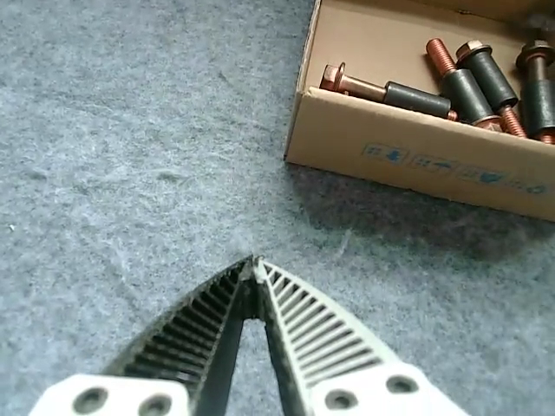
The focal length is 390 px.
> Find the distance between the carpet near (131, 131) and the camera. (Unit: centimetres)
19.6 centimetres
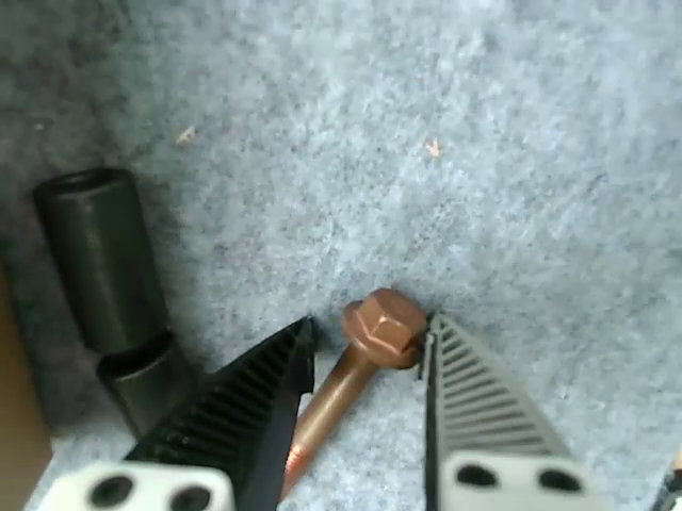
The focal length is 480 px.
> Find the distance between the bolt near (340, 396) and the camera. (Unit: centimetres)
12.1 centimetres
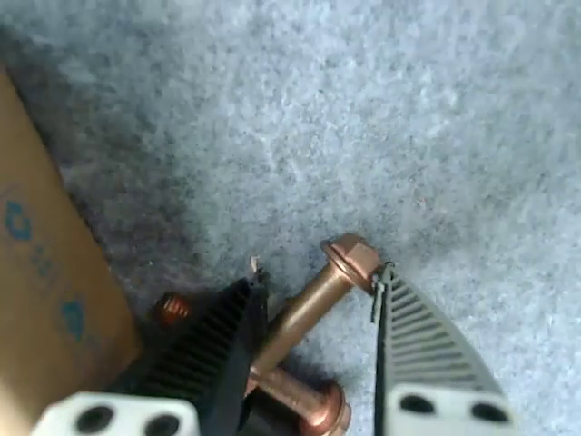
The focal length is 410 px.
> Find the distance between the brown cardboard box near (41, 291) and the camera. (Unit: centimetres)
7.2 centimetres
